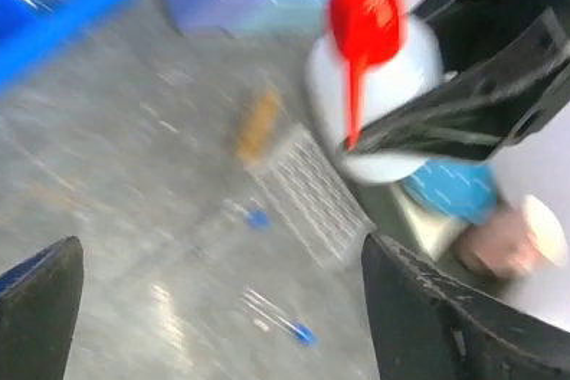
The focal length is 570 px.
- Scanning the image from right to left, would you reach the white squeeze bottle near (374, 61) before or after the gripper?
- before
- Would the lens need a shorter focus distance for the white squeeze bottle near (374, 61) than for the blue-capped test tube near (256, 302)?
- yes
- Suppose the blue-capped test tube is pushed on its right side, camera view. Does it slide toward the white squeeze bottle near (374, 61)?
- no
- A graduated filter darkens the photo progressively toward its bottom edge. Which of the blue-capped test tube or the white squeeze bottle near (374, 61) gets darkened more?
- the blue-capped test tube
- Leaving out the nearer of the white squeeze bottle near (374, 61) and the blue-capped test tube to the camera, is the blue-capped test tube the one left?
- yes
